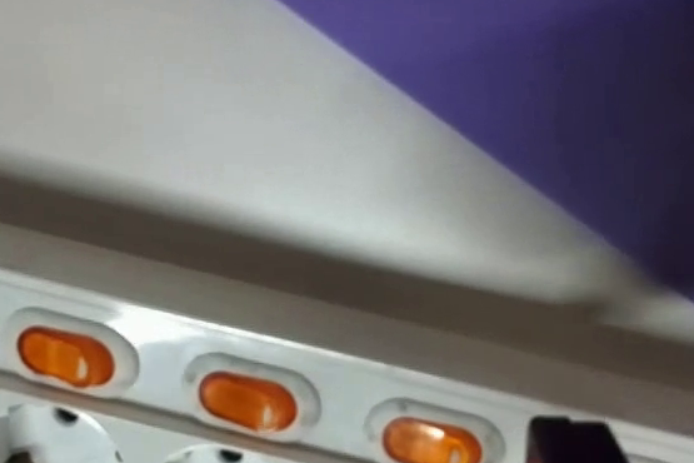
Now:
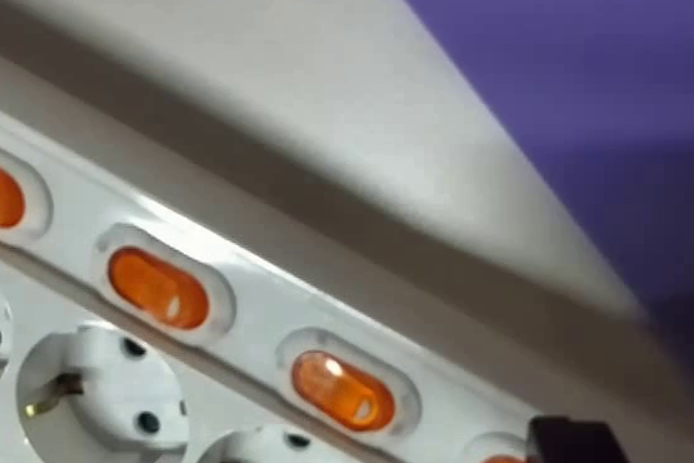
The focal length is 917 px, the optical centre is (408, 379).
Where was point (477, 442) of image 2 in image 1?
hidden
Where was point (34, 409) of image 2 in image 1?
out of view
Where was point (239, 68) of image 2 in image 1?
[258, 187]
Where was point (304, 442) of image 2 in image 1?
out of view
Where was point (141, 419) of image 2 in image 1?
out of view
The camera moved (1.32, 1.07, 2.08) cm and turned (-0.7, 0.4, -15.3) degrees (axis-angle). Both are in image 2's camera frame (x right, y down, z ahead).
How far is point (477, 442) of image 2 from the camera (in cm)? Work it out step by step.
In image 1: hidden, so can't triangulate
Depth by eye: about 18.1 cm
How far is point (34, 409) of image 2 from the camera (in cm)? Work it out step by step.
In image 1: out of view, so can't triangulate
Depth by eye: about 20.1 cm
